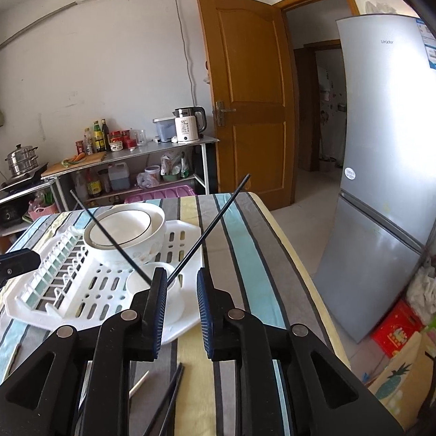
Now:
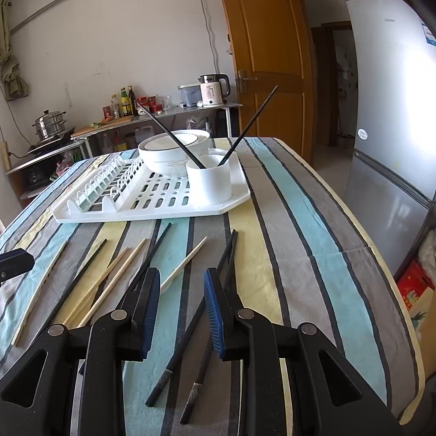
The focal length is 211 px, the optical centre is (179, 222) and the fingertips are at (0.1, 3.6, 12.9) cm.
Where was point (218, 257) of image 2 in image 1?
[159, 398]
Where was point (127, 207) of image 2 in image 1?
[72, 314]
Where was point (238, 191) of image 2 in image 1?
[190, 308]
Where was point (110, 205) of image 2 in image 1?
[53, 311]
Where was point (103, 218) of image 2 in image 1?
[49, 325]
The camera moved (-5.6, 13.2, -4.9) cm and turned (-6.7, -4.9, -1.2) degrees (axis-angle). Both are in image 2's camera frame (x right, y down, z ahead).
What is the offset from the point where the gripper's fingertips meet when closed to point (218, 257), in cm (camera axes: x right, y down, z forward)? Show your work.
Same point in image 1: (159, 398)
Lens distortion: too large to triangulate
Depth by eye ≈ 24.3 cm
Right of the camera = (x - centre x) · depth / focal length = (218 - 179) · 24.3 / 211 = 4.5 cm
Down from the camera = (y - centre y) · depth / focal length = (257 - 222) · 24.3 / 211 = 4.0 cm
Offset = (right, down, depth) - fingertips = (4.5, 4.0, 24.3) - (0.1, 3.6, 12.9) = (4.4, 0.4, 11.4) cm
Between the fingers? no
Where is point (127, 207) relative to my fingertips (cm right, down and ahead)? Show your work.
Same point in image 1: (72, 314)
Lens distortion: too large to triangulate
Depth by eye ≈ 35.7 cm
Right of the camera ≈ -9.0 cm
Down from the camera ≈ -2.5 cm
Offset = (right, down, depth) - fingertips = (-9.0, -2.5, 35.7) - (0.1, 3.6, 12.9) = (-9.1, -6.1, 22.8) cm
Between the fingers? no
